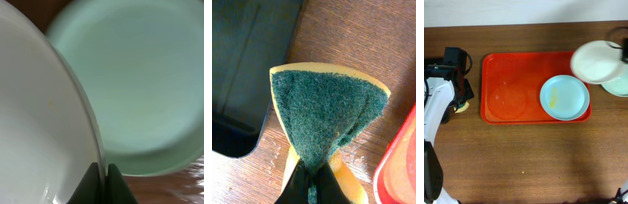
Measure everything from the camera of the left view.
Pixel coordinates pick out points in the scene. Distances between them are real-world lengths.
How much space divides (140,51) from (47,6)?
10.7 cm

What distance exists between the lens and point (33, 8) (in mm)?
210

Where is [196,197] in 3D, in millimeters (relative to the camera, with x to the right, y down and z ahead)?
(110, 112, 236)

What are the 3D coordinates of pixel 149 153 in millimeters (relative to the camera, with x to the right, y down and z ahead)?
(54, 59, 230)

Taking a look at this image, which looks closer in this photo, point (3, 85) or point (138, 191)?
point (3, 85)

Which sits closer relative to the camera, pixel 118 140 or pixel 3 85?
pixel 3 85

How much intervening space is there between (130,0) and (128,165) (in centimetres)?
17.9

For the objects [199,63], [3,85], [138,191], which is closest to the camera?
[3,85]

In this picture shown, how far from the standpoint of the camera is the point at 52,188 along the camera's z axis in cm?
11.3

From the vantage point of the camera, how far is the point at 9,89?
10.6 cm

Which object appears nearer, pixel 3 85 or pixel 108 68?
pixel 3 85

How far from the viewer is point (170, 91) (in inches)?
8.28

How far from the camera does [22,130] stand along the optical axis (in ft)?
0.359

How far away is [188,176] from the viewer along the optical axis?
0.231 meters

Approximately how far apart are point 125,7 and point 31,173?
169 mm

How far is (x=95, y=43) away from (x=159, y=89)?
0.269 feet

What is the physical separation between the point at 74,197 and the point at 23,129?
2.31 inches

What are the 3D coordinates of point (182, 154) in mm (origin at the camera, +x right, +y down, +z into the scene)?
(90, 59, 225)

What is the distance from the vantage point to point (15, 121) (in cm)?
10.9

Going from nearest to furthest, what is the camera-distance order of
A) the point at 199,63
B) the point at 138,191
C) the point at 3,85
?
the point at 3,85
the point at 199,63
the point at 138,191

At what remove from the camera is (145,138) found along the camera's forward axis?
8.92 inches

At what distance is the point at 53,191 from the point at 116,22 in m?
0.163

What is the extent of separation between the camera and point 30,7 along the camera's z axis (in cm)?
21.0
